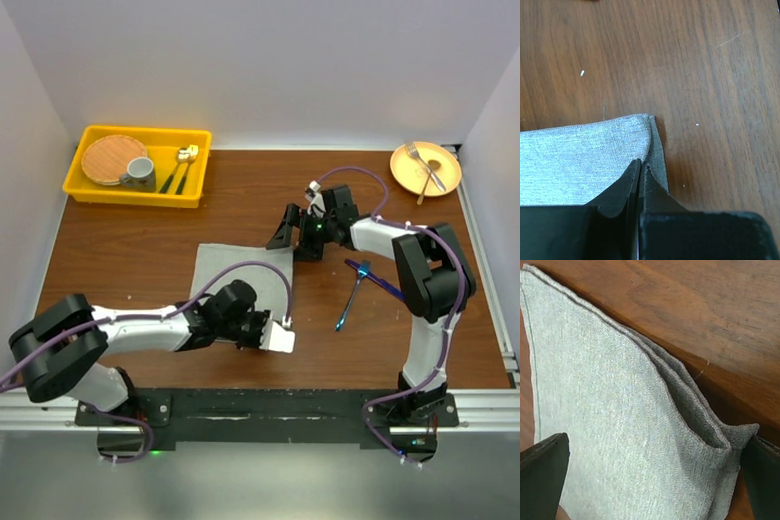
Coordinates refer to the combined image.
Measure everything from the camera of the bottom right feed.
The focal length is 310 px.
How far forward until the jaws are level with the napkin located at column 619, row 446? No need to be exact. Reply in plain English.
Ignoring sideways offset, the napkin located at column 619, row 446 is ahead of the fingertips along the approach axis by 2 inches.
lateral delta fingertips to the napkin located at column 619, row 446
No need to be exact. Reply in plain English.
The side-to-side move that centers the gripper on the napkin located at column 619, row 446 is 1 inch to the left.
